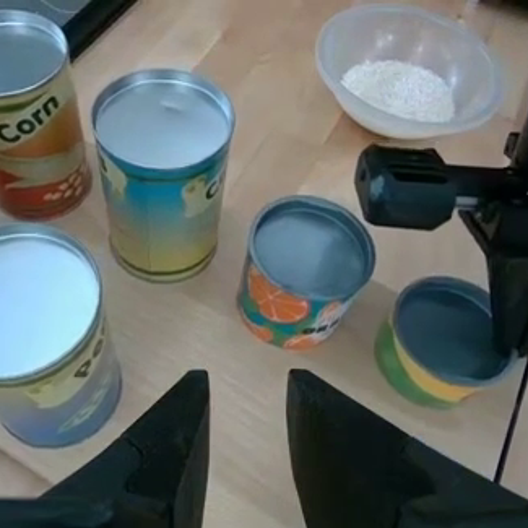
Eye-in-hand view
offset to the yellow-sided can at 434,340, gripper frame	Right by 11.8 cm, down by 6.3 cm, forward by 16.2 cm.
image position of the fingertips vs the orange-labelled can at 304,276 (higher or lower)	Lower.
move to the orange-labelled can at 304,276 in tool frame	Right by 4.4 cm, down by 2.7 cm, forward by 16.0 cm.
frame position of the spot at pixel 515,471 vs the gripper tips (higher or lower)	Lower.
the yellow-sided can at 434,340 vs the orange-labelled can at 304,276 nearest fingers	The orange-labelled can.
